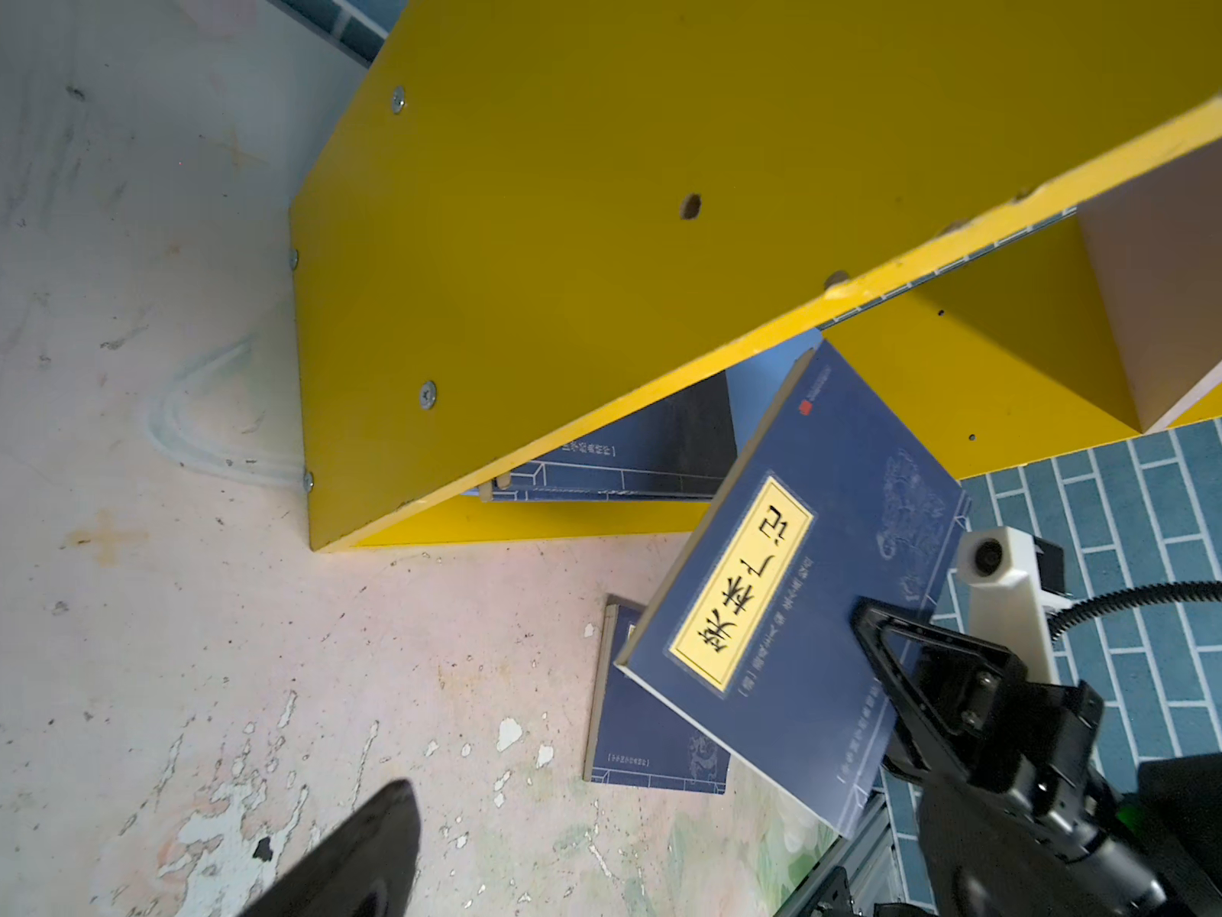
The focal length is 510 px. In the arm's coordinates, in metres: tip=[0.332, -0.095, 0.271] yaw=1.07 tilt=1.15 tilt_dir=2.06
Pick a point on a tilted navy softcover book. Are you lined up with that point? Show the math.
Tilted navy softcover book: pixel (825, 475)
Spot straight below the gripper: (234, 767)
Error right in the picture ≈ 0.133 m
Error up in the picture ≈ 0.114 m
Picture right, in the arm's axes = (cos(yaw), sin(yaw)) = (cos(1.07), sin(1.07)) = (0.480, 0.877)
Picture up, in the arm's axes = (-sin(yaw), cos(yaw)) = (-0.877, 0.480)
Move = error right × picture right + error up × picture up = 0.133 × (0.480, 0.877) + 0.114 × (-0.877, 0.480) = (-0.036, 0.171) m
Target = tip + move = (0.332, -0.095) + (-0.036, 0.171) = (0.296, 0.076) m
Distance to move = √((-0.036)² + 0.171²) = 0.175 m
Lined up (within 0.02 m)? 0.175 ≥ 0.02, so no
